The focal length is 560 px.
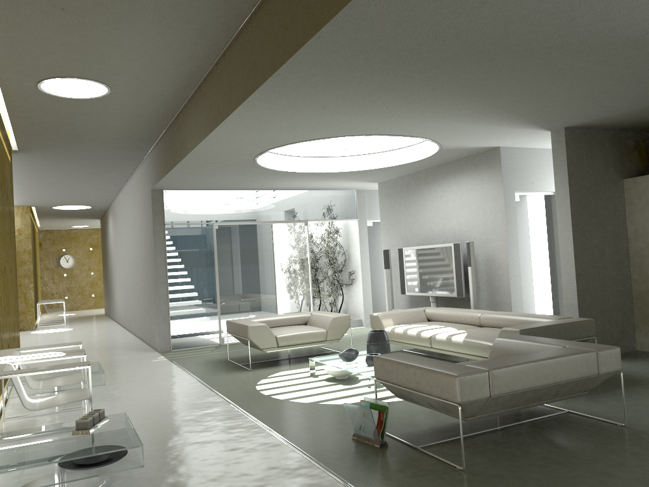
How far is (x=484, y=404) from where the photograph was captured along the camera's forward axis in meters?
3.56

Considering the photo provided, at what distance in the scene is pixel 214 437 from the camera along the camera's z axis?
4387 mm

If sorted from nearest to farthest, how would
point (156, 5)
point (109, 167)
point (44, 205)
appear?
point (156, 5) < point (109, 167) < point (44, 205)

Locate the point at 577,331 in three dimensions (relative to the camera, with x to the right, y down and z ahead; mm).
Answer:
(2481, 862, 5520)

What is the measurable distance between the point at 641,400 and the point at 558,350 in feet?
4.37

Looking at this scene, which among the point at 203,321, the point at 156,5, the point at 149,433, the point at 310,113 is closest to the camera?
the point at 156,5

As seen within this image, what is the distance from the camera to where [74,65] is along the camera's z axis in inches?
208

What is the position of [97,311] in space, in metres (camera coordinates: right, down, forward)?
(-8.50, 2.56, 21.08)

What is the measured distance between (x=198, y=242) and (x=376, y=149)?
136 inches

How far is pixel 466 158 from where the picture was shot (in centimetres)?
808

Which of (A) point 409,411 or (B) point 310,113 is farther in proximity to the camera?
(B) point 310,113

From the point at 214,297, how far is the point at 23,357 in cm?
503

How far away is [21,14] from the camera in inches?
166

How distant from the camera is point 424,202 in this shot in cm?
905

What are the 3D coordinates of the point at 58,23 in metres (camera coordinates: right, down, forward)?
(-2.08, -1.72, 4.39)

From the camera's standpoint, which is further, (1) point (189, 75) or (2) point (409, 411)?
(1) point (189, 75)

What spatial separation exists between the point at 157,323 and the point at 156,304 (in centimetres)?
32

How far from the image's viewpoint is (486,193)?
305 inches

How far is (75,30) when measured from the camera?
4.53 metres

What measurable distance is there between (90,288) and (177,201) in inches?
598

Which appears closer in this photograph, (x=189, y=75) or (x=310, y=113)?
(x=310, y=113)

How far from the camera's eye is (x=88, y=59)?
17.0ft

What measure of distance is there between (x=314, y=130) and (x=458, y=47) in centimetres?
234
